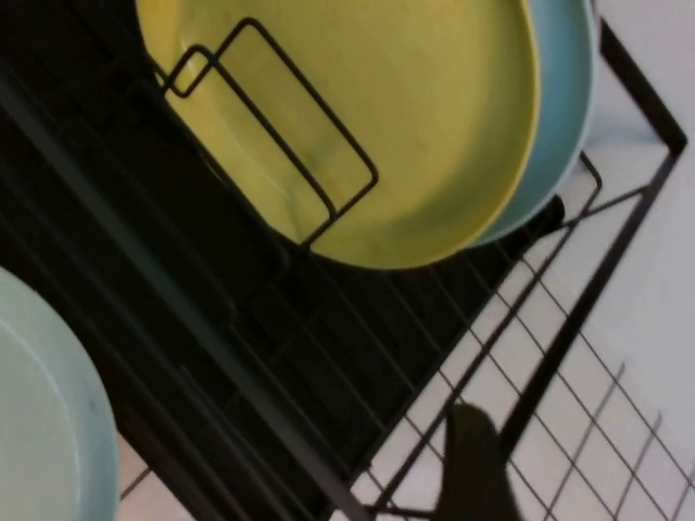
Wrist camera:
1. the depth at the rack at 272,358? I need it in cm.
Around 36.0 centimeters
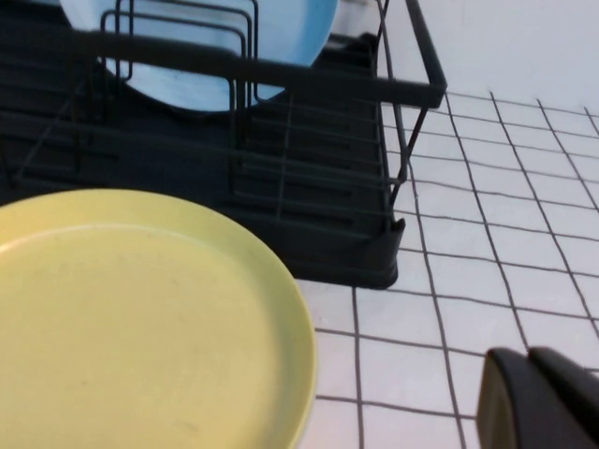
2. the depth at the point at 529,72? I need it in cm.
Around 57.6 centimeters
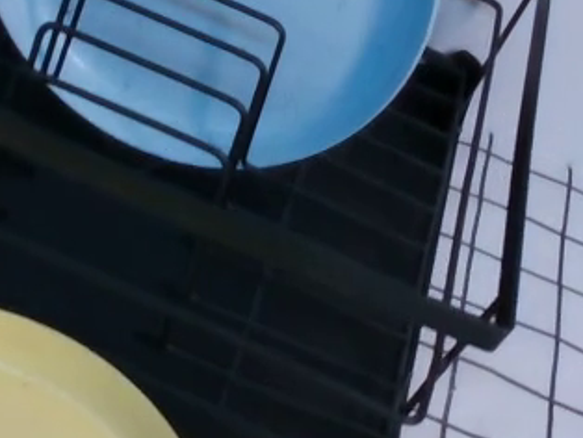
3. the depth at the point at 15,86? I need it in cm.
Around 52.0 centimeters
